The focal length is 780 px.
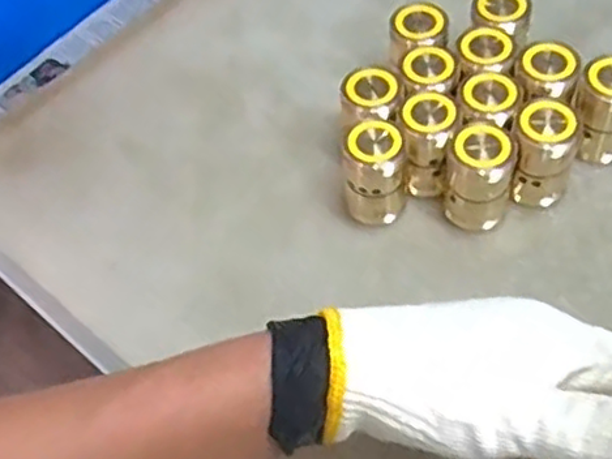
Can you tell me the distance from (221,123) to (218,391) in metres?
0.28

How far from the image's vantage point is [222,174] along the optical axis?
1.738 ft

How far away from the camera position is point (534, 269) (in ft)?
1.54

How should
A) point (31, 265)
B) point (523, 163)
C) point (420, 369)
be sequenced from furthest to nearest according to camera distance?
point (31, 265) → point (523, 163) → point (420, 369)

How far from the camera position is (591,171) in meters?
0.50

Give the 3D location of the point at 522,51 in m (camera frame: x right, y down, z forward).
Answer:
(0.135, -0.111, 0.484)

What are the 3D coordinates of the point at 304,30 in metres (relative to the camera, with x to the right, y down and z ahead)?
(-0.001, -0.151, 0.590)

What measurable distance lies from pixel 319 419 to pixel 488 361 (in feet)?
0.24

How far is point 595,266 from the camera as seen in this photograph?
0.47 meters

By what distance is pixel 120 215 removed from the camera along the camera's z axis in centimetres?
51.4

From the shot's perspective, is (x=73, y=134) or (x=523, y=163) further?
(x=73, y=134)

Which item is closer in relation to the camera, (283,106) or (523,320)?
(523,320)

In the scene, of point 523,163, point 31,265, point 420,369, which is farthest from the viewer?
point 31,265

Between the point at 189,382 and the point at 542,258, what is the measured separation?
0.25 metres

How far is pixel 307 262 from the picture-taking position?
0.49 metres

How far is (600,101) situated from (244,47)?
25.9 cm

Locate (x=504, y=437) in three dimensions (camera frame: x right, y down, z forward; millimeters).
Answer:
(76, 80, 299)

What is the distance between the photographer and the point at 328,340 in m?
0.32

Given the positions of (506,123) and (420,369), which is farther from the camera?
(506,123)

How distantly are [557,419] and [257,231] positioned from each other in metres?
0.26

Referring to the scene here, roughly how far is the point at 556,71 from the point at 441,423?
0.866 ft

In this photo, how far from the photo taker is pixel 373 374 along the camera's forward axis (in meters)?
0.31

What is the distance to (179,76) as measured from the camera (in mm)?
574
